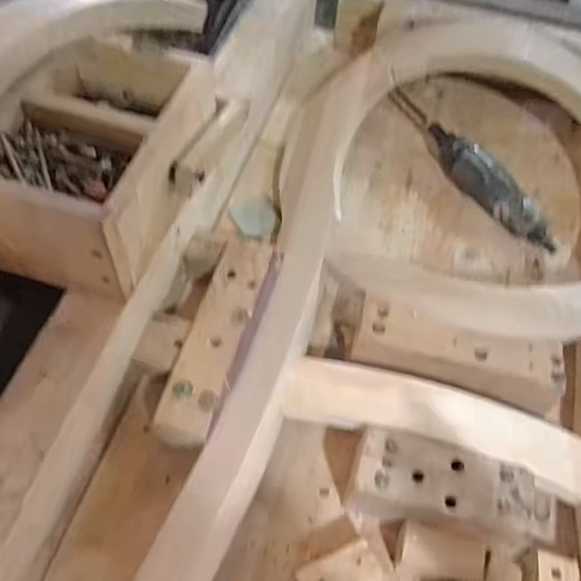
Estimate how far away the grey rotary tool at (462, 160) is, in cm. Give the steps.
Edge pixels: (388, 97), (553, 237)
True size across the line of sight: about 28.6 cm
Size in pixels = sqrt((553 - 388)^2 + (237 - 97)^2) = 216 px
Focal length: about 570 px
Depth = focal length * true size / size in pixels = 570 * 28.6 / 216 = 75.5 cm
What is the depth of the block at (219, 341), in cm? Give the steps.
Edge pixels: (248, 240), (173, 444)
True size across the line of sight: about 21.7 cm
Size in pixels = sqrt((248 - 173)^2 + (444 - 240)^2) = 217 px
Depth = focal length * true size / size in pixels = 570 * 21.7 / 217 = 57.0 cm
